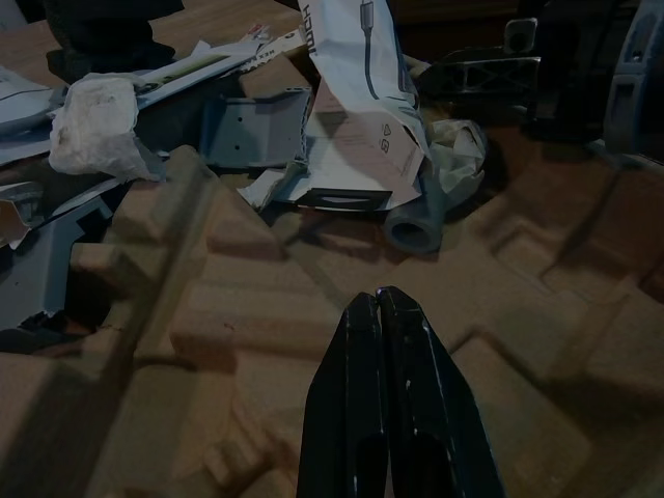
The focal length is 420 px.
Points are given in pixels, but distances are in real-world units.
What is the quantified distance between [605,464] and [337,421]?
0.138 m

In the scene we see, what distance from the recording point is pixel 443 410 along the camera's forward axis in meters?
0.066

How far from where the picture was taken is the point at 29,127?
0.246 meters

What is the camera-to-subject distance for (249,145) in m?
0.266

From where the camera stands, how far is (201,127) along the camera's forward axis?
0.268 m

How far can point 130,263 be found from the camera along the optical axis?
7.26 inches

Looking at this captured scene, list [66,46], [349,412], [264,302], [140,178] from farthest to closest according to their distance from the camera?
[66,46], [140,178], [264,302], [349,412]

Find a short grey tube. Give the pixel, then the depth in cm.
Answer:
(415, 218), 20.6 cm

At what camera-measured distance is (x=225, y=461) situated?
0.480ft

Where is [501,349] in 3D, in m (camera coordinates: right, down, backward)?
(0.072, 0.046, -0.183)

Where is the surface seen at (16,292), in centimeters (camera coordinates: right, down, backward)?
(-12.3, 1.8, -15.9)

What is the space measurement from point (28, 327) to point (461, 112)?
25.1 cm

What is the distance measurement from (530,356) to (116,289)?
180 millimetres

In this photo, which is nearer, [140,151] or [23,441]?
[23,441]

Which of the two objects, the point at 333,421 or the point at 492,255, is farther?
the point at 492,255

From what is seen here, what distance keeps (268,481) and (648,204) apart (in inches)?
8.53

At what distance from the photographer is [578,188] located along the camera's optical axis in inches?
9.06

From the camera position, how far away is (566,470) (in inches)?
6.04
